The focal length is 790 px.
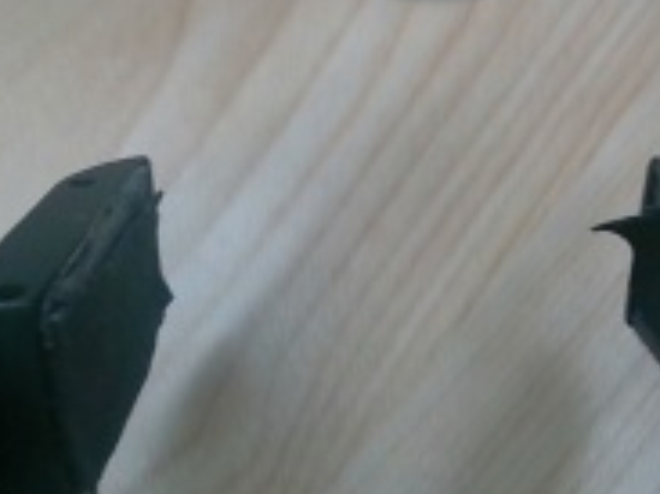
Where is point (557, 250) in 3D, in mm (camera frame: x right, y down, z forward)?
(36, 1, 124)

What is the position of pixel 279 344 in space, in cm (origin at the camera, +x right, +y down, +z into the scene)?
(-0.8, 1.5, 11.8)

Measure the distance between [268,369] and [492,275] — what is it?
0.037m

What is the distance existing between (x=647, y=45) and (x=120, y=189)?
0.101 m

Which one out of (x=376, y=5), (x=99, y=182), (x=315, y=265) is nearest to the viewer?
(x=99, y=182)

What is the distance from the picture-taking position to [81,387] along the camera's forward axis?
3.01 inches

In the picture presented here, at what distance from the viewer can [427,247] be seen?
12.5 centimetres

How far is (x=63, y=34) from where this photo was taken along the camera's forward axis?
0.469 feet

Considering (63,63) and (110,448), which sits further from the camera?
(63,63)

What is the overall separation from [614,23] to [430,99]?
0.039 metres

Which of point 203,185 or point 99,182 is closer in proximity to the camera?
point 99,182

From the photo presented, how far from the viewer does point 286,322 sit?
0.120m

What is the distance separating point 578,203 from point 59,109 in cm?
9.0

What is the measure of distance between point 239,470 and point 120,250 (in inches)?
1.58

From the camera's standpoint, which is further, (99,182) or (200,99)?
(200,99)

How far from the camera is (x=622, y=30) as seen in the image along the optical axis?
0.468 ft

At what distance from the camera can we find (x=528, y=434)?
11.2 centimetres

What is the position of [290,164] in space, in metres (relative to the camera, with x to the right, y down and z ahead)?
(-0.007, -0.014, 0.131)

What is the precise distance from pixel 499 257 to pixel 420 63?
40mm

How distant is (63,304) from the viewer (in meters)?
0.073

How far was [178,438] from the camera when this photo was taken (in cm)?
11.2

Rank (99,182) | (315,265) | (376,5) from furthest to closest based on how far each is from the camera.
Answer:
(376,5) > (315,265) > (99,182)

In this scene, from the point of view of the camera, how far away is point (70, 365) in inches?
2.90
